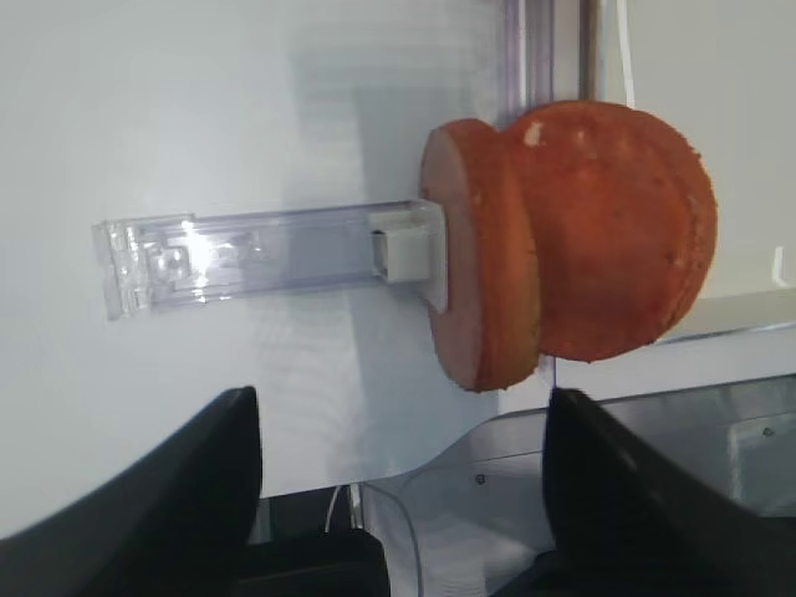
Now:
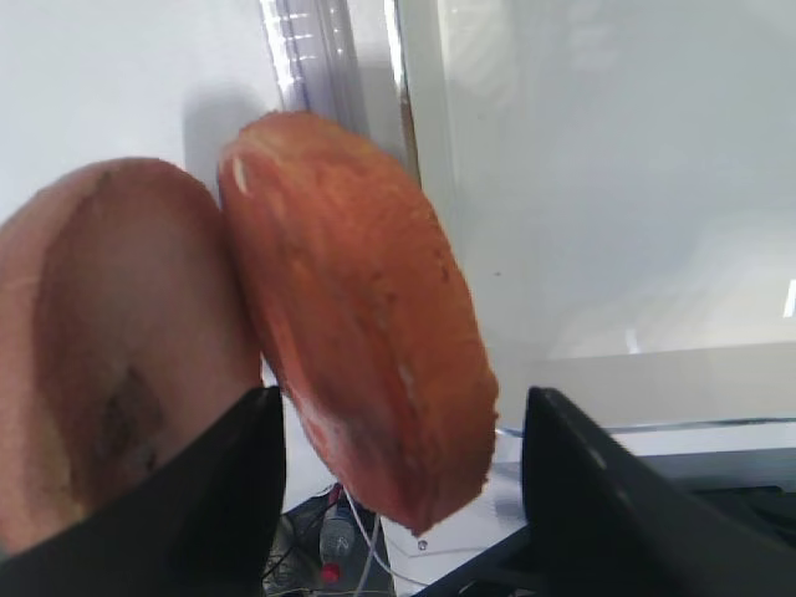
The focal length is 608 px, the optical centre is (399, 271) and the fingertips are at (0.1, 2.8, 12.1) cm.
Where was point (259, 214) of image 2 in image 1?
[547, 153]
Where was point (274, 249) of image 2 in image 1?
[559, 173]
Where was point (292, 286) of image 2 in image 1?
[570, 192]
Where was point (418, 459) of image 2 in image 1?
[687, 256]
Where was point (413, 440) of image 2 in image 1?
[687, 241]
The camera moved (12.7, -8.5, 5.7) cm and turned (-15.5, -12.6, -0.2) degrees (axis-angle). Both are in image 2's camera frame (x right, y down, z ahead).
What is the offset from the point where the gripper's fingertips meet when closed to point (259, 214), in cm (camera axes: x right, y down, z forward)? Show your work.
Same point in image 1: (547, 153)
Lens distortion: small
Without the rotation = (547, 153) rotated by (15.5, 12.6, 0.2) degrees = (725, -52)
Parallax in x = 725 − 259 = 466 px
Pixels from centre = 725 − 399 = 326 px
Depth = (focal length × move right − pixels from centre × move ahead) ÷ parallax = (608 × 12.7 − 326 × 5.7) ÷ 466 = (7721.6 − 1858.2) ÷ 466 = 5863.4 ÷ 466 = 12.6 cm
Right of the camera = (x − centre x) × depth ÷ focal length = (259 − 399) × 12.6 ÷ 608 = -2.9 cm
Down from the camera = (y − centre y) × depth ÷ focal length = (214 − 271) × 12.6 ÷ 608 = -1.2 cm
Offset = (right, down, depth) − fingertips = (-2.9, -1.2, 12.6) − (0.1, 2.8, 12.1) = (-3.0, -4.0, 0.5) cm
Would the fingertips close on that exact spot? no
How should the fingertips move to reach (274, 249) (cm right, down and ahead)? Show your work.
Same point in image 1: (559, 173)
Lens distortion: small
Without the rotation = (559, 173) rotated by (15.5, 12.6, 0.2) degrees = (738, -27)
Parallax in x = 738 − 274 = 464 px
Pixels from centre = 738 − 399 = 339 px
Depth = (focal length × move right − pixels from centre × move ahead) ÷ parallax = (608 × 12.7 − 339 × 5.7) ÷ 464 = (7721.6 − 1932.3) ÷ 464 = 5789.3 ÷ 464 = 12.5 cm
Right of the camera = (x − centre x) × depth ÷ focal length = (274 − 399) × 12.5 ÷ 608 = -2.6 cm
Down from the camera = (y − centre y) × depth ÷ focal length = (249 − 271) × 12.5 ÷ 608 = -0.5 cm
Offset = (right, down, depth) − fingertips = (-2.6, -0.5, 12.5) − (0.1, 2.8, 12.1) = (-2.7, -3.3, 0.4) cm
Would the fingertips close on that exact spot? no
